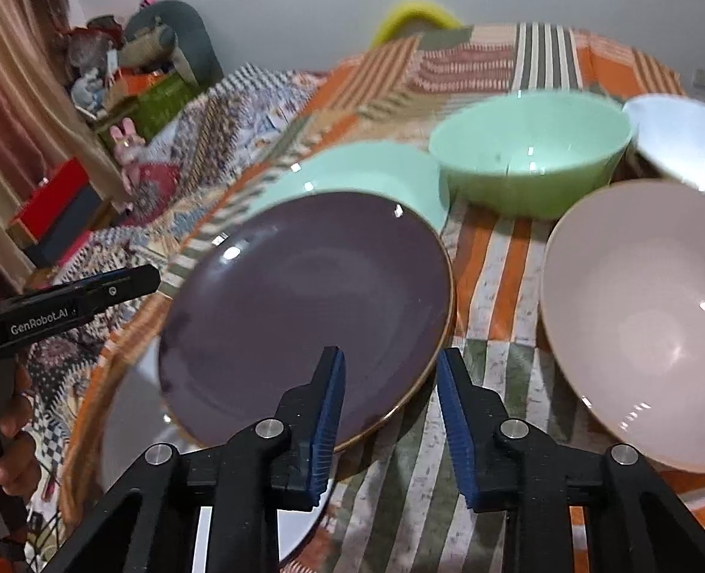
Let me know the depth of the surface at <472, 452>. Reply in plain English. Answer: The camera is 73 millimeters from the surface at <472, 452>.
Is the surface at <576, 214> more distant from the camera than 90 millimeters? Write 1 for yes and 0 for no. Answer: 1
The surface at <147, 313> — depth? Reply in plain English. Answer: 328 millimeters from the camera.
How far is the surface at <472, 452> away from the surface at <576, 214>? Reply in plain English. Answer: I get 139 millimeters.
